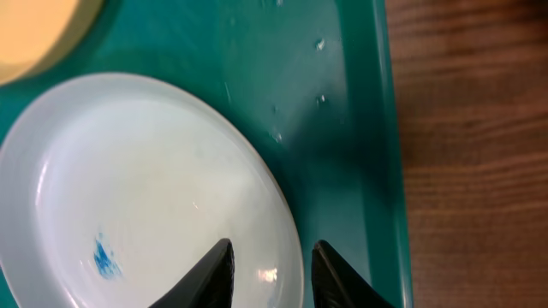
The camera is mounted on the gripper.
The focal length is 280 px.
fingertips to the tray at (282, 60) along approach axis (millimeters): 66
EE-frame vertical error the tray (millimeters; positive means down): -56
end effector lateral offset to the tray (millimeters; count left as positive): -5
